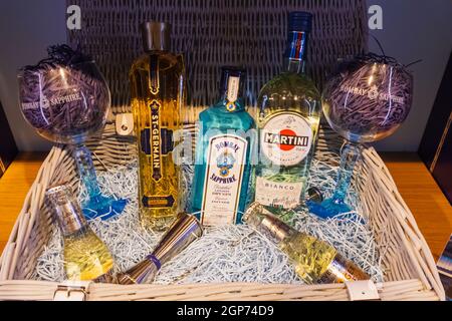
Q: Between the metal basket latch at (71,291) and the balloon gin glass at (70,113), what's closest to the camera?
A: The metal basket latch is closer to the camera.
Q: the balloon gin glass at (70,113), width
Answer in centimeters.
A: Maybe 10.5 centimeters.
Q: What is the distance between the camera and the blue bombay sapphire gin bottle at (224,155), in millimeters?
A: The depth is 851 millimeters.
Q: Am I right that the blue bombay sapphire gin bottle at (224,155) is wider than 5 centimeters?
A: Yep
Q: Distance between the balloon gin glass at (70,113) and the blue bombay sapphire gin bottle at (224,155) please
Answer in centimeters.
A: It's about 21.3 centimeters.
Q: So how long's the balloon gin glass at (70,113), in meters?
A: It comes to about 0.232 meters.
